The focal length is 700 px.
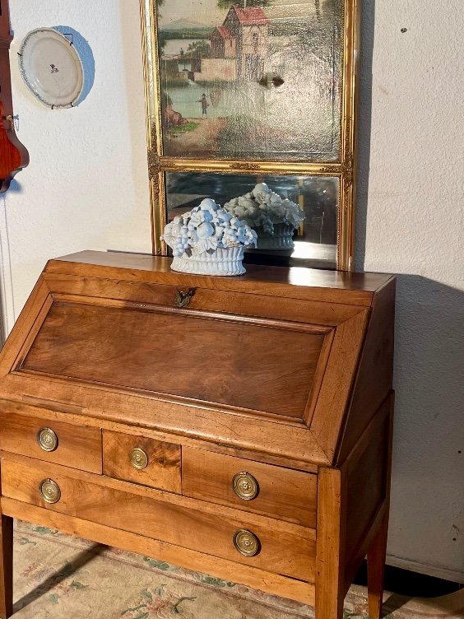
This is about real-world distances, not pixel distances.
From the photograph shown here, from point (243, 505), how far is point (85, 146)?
1523 mm

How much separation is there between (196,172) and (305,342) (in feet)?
2.79

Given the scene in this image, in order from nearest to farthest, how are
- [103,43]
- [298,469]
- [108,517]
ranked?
[298,469], [108,517], [103,43]

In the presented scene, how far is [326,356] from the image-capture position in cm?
190

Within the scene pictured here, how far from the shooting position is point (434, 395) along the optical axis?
94.5 inches

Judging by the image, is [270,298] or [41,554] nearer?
[270,298]

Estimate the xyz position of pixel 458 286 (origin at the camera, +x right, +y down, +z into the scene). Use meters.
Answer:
(0.72, -0.08, 2.28)

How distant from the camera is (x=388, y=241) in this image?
7.64 feet

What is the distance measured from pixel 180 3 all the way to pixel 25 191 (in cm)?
102

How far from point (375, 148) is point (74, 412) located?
4.13 ft

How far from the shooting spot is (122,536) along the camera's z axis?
83.6 inches

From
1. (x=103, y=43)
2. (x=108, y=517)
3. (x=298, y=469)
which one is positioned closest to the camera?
(x=298, y=469)

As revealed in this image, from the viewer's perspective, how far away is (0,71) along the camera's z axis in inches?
106

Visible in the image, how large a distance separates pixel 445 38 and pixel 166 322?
1.20 metres

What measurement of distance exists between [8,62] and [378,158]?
152 cm

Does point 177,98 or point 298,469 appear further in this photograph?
point 177,98

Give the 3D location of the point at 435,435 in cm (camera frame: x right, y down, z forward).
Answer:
(68, 42, 243)

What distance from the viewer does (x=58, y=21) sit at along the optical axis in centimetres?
260

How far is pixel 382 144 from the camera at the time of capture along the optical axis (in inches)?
89.1

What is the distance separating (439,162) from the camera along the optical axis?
2205 millimetres

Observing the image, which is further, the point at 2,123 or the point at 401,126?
the point at 2,123

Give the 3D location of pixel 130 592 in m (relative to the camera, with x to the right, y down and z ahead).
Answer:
(-0.36, 0.98, 2.49)

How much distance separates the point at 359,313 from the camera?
1928 millimetres
